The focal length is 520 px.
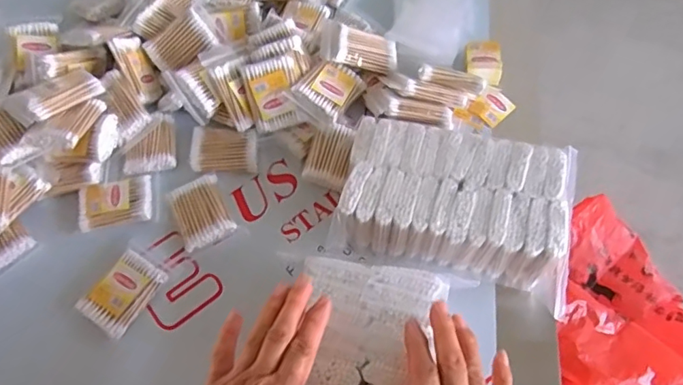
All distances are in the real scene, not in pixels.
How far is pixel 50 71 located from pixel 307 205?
0.313 meters

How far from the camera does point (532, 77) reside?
109.0cm

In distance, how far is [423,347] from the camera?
0.371 meters

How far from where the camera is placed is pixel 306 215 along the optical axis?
0.549 metres

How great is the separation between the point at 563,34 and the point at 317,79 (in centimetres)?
84.8

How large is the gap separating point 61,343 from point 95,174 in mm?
176

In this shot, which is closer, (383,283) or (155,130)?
(383,283)

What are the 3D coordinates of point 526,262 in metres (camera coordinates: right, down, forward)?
(0.167, 0.063, 0.459)

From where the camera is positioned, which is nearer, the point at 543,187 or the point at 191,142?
the point at 543,187

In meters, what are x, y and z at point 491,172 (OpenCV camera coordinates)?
(0.140, -0.018, 0.476)

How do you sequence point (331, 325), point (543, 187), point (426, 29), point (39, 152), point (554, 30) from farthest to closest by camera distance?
point (554, 30) > point (426, 29) > point (39, 152) > point (543, 187) > point (331, 325)

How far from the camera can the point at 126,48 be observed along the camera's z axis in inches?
23.15

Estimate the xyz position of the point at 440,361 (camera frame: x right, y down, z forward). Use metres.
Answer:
(0.071, 0.121, 0.363)

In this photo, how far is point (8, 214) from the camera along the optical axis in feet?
1.740

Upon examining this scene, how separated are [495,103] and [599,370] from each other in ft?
1.310

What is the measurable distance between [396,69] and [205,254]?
0.296 m

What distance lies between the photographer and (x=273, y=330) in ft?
1.238

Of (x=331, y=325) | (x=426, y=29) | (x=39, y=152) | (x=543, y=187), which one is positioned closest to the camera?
(x=331, y=325)

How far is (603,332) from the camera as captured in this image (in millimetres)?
758

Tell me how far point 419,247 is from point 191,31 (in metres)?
0.352

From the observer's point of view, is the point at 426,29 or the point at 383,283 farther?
the point at 426,29

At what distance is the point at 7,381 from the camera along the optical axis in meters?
0.487

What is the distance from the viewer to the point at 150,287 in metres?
0.505
